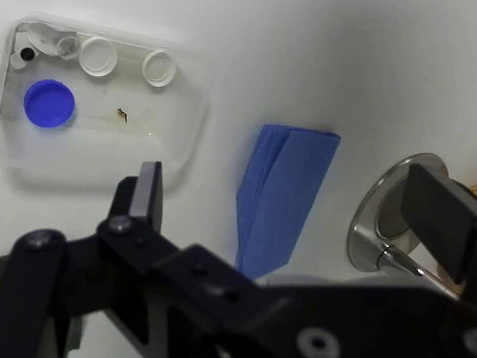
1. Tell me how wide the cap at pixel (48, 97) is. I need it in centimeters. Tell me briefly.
Edge to edge, the cap at pixel (48, 97) spans 3.9 centimetres.
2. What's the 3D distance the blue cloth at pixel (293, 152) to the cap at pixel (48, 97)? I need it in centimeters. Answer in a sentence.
The segment joining the blue cloth at pixel (293, 152) and the cap at pixel (48, 97) has a length of 27.4 centimetres.
